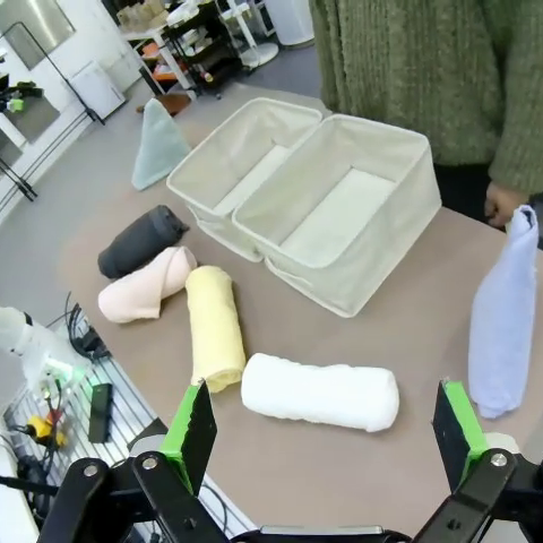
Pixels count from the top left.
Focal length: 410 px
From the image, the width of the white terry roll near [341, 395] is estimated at 3 inches.
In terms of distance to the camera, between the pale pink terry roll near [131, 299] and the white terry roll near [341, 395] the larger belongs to the pale pink terry roll.
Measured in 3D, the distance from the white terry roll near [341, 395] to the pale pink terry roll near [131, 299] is 18 inches.
